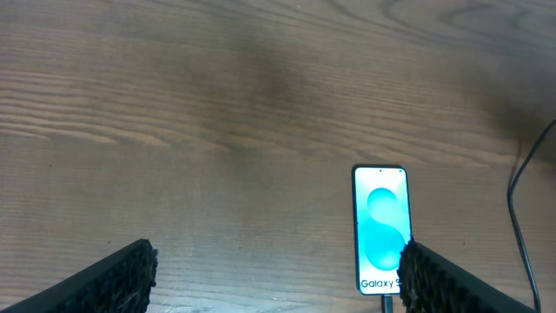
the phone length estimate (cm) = 15.8
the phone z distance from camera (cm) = 36.8
